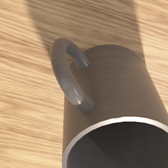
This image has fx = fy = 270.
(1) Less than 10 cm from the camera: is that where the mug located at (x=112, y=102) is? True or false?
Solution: False.
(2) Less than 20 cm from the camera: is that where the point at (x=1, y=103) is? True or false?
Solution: False.
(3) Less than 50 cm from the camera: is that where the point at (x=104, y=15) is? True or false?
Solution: True.
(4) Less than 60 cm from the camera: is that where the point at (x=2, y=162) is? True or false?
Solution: True.
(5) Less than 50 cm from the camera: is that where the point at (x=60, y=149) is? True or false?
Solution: True.
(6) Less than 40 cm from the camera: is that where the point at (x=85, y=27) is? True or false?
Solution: True.
